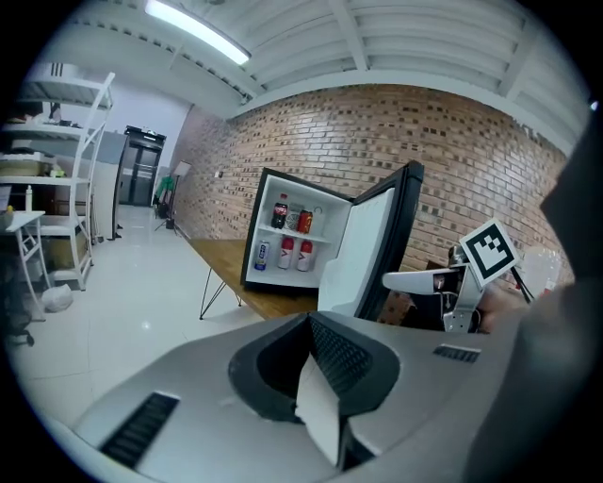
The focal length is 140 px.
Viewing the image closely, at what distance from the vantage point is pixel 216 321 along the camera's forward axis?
1057 mm

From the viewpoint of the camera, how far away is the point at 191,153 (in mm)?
2786

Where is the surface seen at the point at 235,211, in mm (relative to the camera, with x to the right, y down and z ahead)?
(-894, -312, 1689)

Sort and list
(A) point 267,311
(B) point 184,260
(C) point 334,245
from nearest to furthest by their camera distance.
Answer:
(A) point 267,311, (C) point 334,245, (B) point 184,260

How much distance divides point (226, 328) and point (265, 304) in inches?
36.48

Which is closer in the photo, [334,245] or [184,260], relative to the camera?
[334,245]

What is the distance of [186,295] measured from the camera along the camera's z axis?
1194mm

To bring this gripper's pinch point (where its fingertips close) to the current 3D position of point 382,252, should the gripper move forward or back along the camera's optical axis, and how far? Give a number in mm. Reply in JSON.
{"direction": "forward", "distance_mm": 108}

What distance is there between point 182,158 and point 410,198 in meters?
5.603

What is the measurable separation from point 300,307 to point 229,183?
190.4 centimetres

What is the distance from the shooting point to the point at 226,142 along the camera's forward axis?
1889 mm

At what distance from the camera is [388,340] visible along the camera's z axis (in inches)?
2.25

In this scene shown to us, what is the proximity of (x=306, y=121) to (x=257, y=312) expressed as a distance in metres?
1.608

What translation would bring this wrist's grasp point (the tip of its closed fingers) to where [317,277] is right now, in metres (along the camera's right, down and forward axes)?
(0.055, 0.170, 0.634)

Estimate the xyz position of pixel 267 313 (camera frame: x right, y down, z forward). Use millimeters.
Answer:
(-135, 274, 457)

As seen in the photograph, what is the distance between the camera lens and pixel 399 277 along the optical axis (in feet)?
0.599

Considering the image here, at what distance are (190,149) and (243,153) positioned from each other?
2.884 m

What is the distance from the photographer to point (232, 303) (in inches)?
53.38

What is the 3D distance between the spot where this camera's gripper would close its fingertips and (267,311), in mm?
442

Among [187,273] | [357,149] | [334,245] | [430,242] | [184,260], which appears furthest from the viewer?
[184,260]

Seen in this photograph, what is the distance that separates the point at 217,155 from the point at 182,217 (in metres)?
1.938

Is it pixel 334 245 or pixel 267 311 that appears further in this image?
pixel 334 245

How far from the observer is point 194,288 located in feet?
4.461

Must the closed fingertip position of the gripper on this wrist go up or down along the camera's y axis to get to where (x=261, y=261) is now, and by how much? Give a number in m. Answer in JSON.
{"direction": "down", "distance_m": 0.064}

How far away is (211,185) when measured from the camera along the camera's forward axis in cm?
205.1

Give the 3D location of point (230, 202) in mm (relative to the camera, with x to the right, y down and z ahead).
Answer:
(-1001, -453, 1746)

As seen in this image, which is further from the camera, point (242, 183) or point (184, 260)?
point (184, 260)
